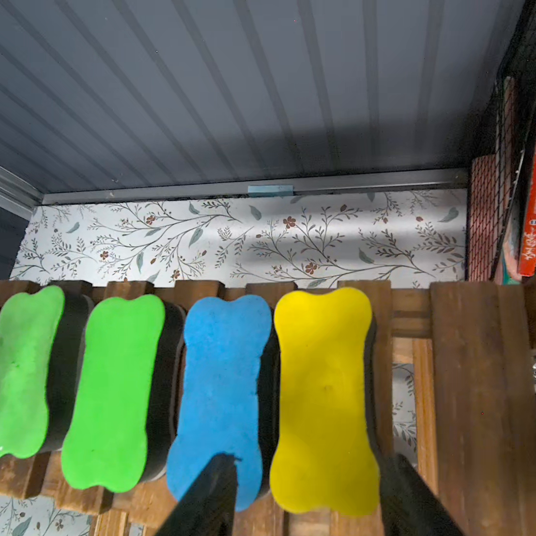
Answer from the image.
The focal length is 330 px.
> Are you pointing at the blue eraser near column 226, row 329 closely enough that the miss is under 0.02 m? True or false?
False.
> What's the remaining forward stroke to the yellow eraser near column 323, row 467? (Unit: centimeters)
Roughly 0.9 cm ahead of the tips.
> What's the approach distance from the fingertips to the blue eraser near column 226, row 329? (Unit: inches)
1.8 in from the fingertips.
